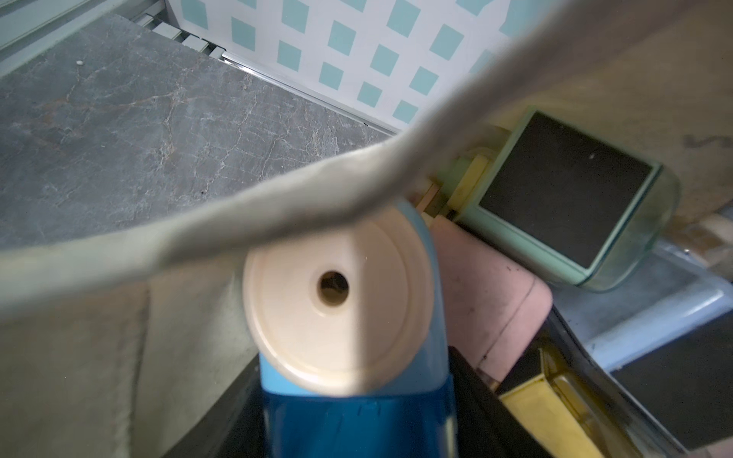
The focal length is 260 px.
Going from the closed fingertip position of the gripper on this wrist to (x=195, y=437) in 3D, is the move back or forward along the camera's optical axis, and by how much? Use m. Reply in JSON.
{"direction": "back", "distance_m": 0.032}

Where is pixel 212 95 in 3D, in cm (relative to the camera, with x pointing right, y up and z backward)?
(-14.2, 11.3, -24.5)

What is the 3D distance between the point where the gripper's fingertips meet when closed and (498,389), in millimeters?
69

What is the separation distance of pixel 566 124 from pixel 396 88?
0.303m

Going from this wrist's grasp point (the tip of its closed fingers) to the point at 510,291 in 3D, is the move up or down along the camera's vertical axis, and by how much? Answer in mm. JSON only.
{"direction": "up", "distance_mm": 24}

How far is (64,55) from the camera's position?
210mm

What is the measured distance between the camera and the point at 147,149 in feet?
0.648

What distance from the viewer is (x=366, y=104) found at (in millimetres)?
382

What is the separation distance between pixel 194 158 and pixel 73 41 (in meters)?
0.148

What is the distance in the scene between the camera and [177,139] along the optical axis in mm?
211

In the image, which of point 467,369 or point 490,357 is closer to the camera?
point 467,369

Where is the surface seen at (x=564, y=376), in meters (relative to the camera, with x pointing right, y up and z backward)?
(0.086, -0.061, -0.108)

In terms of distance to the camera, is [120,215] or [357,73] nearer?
[120,215]

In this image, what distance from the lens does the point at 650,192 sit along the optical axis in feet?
0.297

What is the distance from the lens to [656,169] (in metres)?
0.089

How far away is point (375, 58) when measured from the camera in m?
0.338

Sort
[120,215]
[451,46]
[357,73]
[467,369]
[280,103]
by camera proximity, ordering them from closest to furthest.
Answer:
1. [467,369]
2. [120,215]
3. [280,103]
4. [451,46]
5. [357,73]

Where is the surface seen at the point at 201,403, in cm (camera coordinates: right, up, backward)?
(-8.3, -8.8, -13.4)

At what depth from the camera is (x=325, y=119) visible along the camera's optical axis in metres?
0.285

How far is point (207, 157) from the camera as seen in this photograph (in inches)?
8.38

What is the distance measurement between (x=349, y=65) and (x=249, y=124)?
6.89 inches

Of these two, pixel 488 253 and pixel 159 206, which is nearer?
pixel 488 253

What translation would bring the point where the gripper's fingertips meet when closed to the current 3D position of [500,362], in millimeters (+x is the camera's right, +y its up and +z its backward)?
(57, -4, -11)

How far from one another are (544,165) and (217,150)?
0.230m

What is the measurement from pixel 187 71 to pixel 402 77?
253 mm

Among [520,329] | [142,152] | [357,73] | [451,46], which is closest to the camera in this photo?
[520,329]

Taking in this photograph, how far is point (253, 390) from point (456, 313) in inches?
3.23
